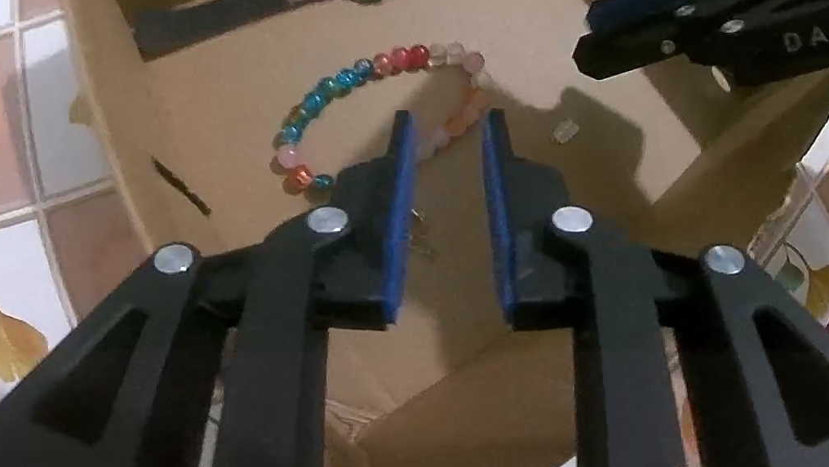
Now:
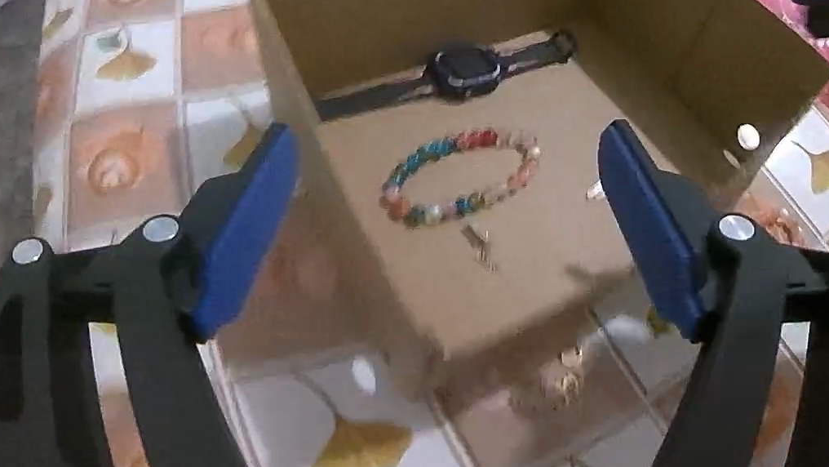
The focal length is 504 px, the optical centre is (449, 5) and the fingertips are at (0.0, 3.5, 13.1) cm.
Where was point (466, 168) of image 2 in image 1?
[388, 106]
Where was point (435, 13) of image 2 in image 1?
out of view
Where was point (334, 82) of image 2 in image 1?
out of view
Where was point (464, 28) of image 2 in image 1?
out of view
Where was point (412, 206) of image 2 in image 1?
[314, 173]
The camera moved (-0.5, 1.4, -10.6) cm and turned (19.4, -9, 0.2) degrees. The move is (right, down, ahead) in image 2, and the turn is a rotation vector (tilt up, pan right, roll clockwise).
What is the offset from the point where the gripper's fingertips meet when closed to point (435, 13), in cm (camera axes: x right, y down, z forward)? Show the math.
In image 1: out of view, so can't triangulate
Estimated depth ≈ 34.6 cm
Right of the camera = (x - centre x) · depth / focal length = (435 - 449) · 34.6 / 504 = -1.0 cm
Down from the camera = (y - centre y) · depth / focal length = (13 - 5) · 34.6 / 504 = 0.5 cm
Offset = (right, down, depth) - fingertips = (-1.0, 0.5, 34.6) - (0.0, 3.5, 13.1) = (-1.0, -3.0, 21.5) cm
Between the fingers? no
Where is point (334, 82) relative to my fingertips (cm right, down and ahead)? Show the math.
In image 1: out of view, so can't triangulate
Estimated depth ≈ 33.4 cm
Right of the camera ≈ -7.9 cm
Down from the camera ≈ 5.3 cm
Offset = (right, down, depth) - fingertips = (-7.9, 5.3, 33.4) - (0.0, 3.5, 13.1) = (-7.9, 1.8, 20.3) cm
Between the fingers? no
